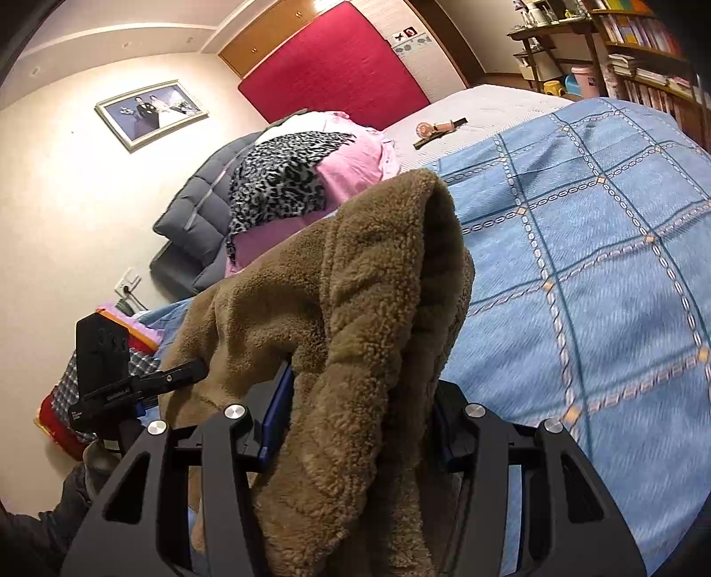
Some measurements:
Report the depth value at the grey duvet at (200, 208). (Unit: feet) Just the number.
4.7
please estimate depth for the surface at (323, 107)
(Unit: feet) Just the number.
9.0
Estimate how far from the lens the surface at (389, 95) is. (Unit: feet) Just the number.
8.3
Which one is farther, camera-wise: the surface at (145, 314) or the surface at (309, 369)?
surface at (145, 314)
